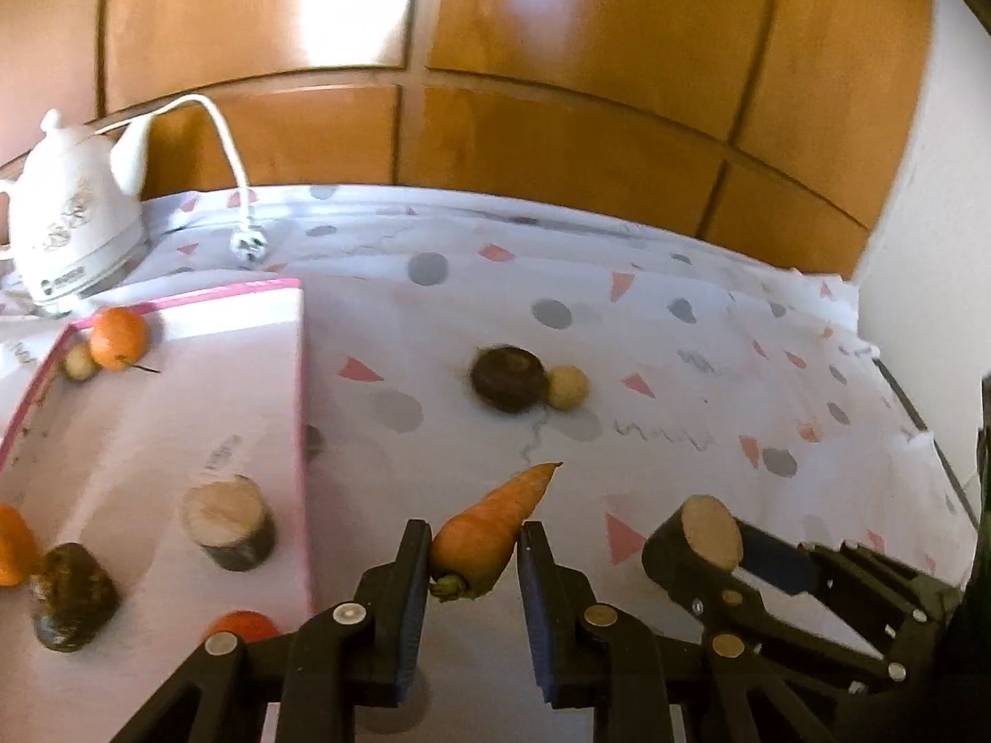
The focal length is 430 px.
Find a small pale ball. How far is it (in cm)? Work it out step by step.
Position in the image: (565, 392)
Endpoints: (566, 411), (570, 365)
Size in the image = sqrt((570 - 566)^2 + (411 - 365)^2) = 46 px
Real size ≈ 2.6 cm
Depth = focal length * real size / size in the image = 430 * 2.6 / 46 = 24.3 cm
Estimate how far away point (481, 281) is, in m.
0.31
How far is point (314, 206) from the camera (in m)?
0.37
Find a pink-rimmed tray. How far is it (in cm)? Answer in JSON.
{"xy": [127, 473], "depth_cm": 15.7}
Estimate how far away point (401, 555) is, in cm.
9.6
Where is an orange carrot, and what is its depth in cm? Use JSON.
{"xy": [473, 545], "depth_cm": 10.6}
